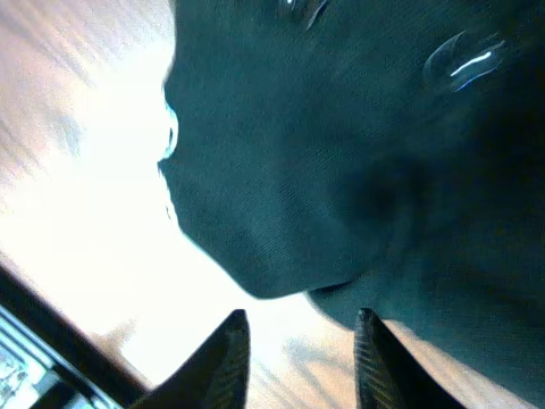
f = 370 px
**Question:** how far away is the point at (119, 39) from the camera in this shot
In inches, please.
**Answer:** Roughly 7.6 in from the viewpoint.

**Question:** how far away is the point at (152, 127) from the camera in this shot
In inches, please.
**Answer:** Roughly 8.1 in from the viewpoint.

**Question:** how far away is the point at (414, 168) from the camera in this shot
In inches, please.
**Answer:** Roughly 5.8 in from the viewpoint.

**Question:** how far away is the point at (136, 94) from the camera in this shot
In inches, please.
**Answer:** Roughly 7.9 in from the viewpoint.

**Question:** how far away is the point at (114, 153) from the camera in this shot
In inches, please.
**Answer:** Roughly 8.8 in from the viewpoint.

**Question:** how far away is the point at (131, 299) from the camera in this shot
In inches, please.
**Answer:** Roughly 10.8 in from the viewpoint.

